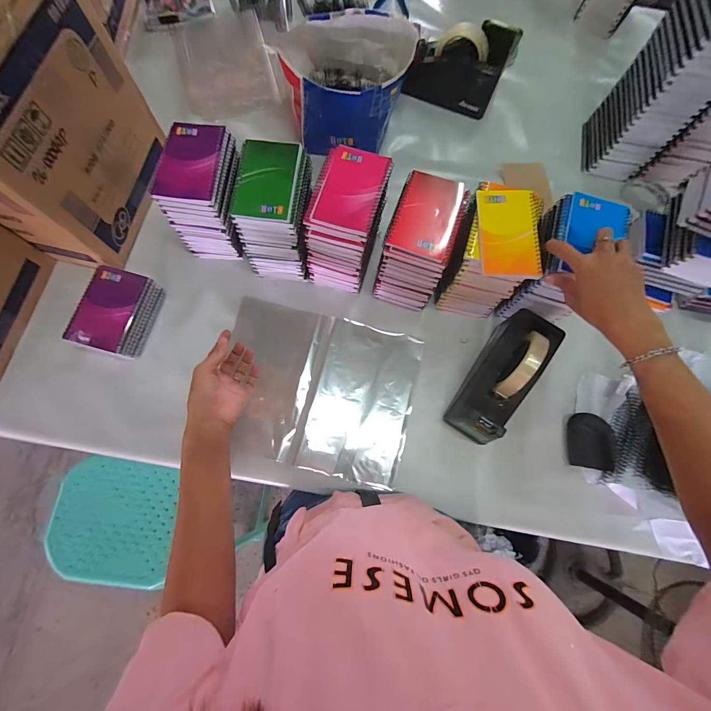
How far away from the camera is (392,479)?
517mm

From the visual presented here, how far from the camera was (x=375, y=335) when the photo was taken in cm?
57.4

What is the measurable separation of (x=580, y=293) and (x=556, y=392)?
0.228 meters

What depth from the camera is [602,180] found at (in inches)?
25.92

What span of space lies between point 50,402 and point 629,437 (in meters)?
0.911

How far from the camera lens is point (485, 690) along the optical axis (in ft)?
0.573

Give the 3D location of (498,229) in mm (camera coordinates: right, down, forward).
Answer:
(204, -179, 475)

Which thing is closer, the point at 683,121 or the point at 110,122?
the point at 110,122

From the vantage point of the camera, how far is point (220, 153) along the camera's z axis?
1.573 feet

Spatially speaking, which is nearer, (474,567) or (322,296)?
(474,567)

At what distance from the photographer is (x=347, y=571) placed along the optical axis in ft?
0.794

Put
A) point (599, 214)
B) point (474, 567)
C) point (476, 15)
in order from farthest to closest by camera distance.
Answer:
point (476, 15)
point (599, 214)
point (474, 567)

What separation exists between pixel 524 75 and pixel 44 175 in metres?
0.876

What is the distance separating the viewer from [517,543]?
91.2 centimetres

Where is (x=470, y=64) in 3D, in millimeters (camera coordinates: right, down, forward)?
(210, -531, 607)

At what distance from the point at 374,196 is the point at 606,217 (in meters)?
0.318

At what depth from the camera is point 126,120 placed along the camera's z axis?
509mm

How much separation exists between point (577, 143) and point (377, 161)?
499 millimetres

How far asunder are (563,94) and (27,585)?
1.969 m

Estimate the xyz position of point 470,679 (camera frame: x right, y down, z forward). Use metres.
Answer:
(0.062, 0.175, 0.180)

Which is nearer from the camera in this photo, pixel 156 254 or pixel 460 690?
pixel 460 690

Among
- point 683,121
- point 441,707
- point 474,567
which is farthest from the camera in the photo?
point 683,121

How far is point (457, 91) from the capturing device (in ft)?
2.115
